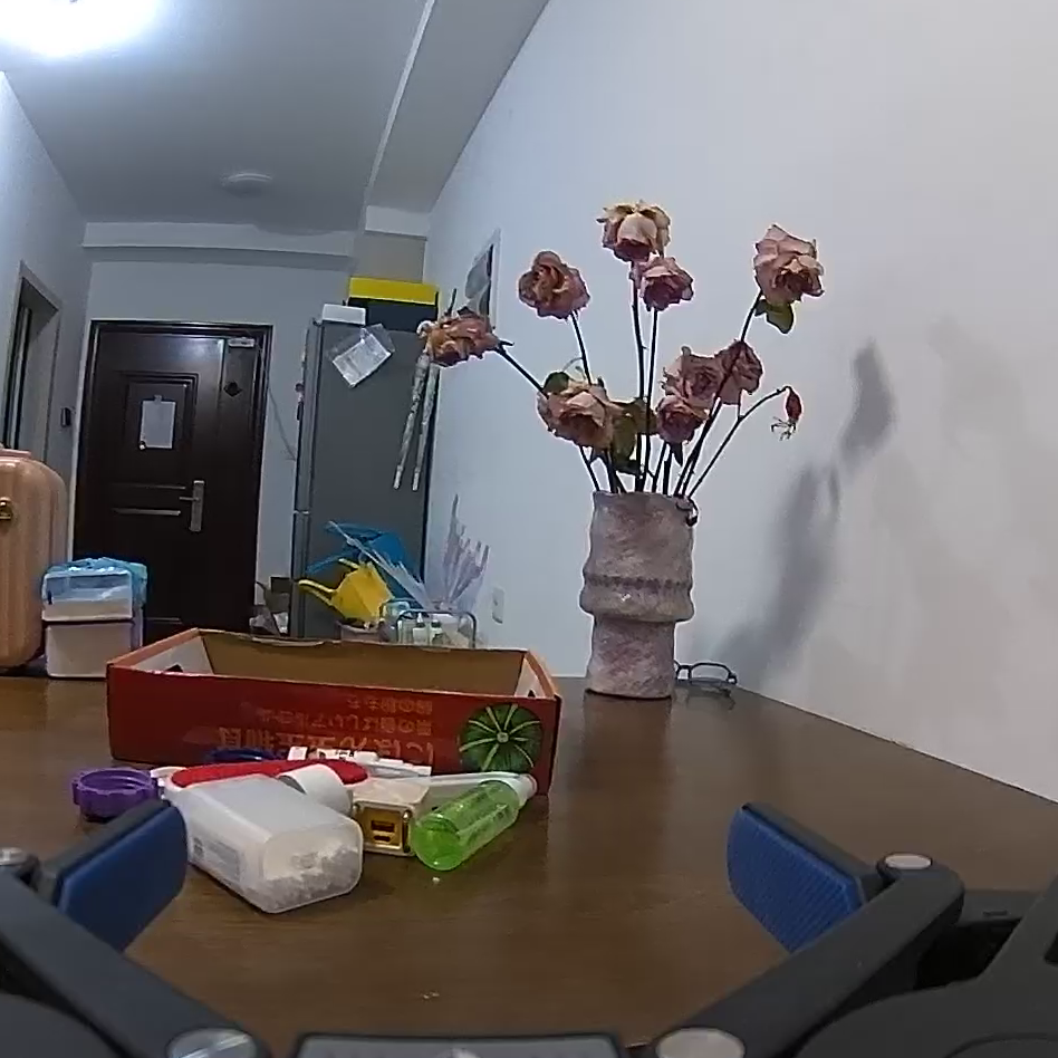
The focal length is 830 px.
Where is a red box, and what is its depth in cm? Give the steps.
Location: (200, 691)
Opposite edges: (106, 691), (557, 723)
Size in pixels = √((557 - 106)² + (723 - 691)²) = 452 px
Physical size ≈ 32.7 cm
Distance from the camera = focal length × physical size / size in pixels = 830 × 32.7 / 452 = 60.0 cm
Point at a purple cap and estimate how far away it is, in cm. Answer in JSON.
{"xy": [101, 791], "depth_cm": 45.7}
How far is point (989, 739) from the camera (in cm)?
65.4
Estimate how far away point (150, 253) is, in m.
4.684
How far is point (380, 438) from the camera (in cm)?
349.1
